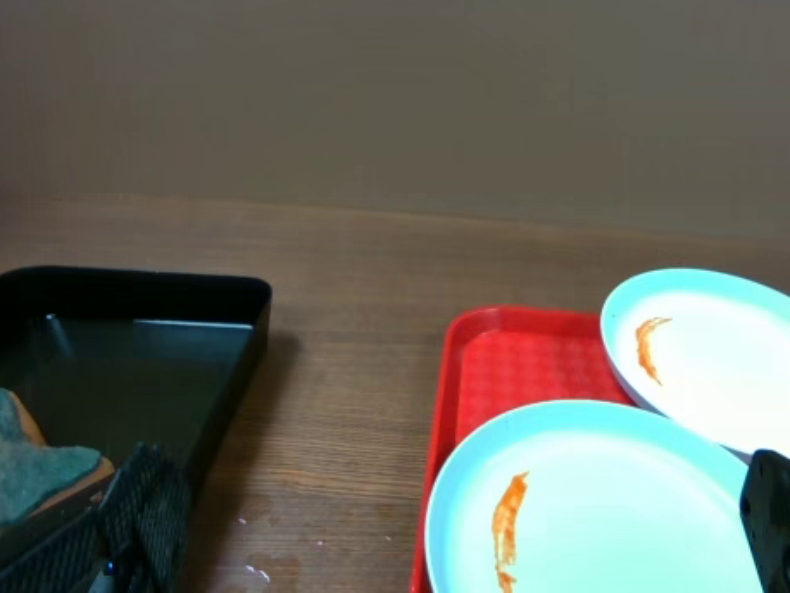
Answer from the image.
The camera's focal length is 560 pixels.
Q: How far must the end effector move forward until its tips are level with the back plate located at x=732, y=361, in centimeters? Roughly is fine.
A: ~27 cm.
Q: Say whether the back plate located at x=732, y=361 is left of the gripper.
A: No.
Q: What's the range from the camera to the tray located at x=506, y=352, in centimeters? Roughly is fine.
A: ~41 cm.
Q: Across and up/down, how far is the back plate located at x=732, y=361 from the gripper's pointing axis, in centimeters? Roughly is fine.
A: Right 19 cm and down 16 cm.
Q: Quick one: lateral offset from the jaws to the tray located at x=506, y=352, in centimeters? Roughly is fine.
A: Right 3 cm.
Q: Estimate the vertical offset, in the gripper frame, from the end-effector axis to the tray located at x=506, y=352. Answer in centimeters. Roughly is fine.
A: Down 15 cm.
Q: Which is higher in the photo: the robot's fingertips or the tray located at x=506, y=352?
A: The tray located at x=506, y=352.
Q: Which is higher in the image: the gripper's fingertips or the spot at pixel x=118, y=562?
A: The gripper's fingertips.
